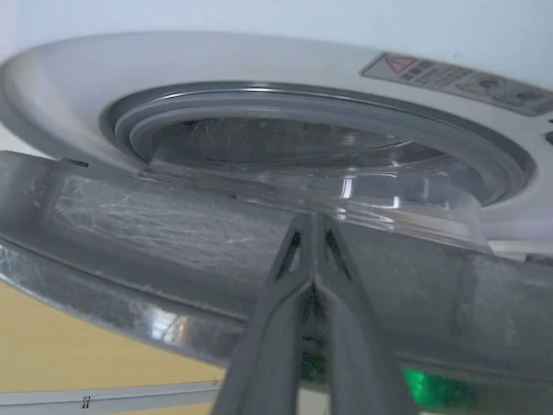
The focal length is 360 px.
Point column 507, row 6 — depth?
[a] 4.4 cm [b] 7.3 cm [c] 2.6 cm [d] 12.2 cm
[b] 7.3 cm
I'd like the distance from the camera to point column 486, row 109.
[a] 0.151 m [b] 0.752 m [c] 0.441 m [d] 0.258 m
[a] 0.151 m
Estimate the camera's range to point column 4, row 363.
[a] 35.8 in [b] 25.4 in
[a] 35.8 in
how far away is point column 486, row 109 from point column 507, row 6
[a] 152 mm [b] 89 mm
[b] 89 mm
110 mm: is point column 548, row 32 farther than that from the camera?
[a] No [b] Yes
[a] No
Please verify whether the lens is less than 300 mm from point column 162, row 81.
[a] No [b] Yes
[b] Yes
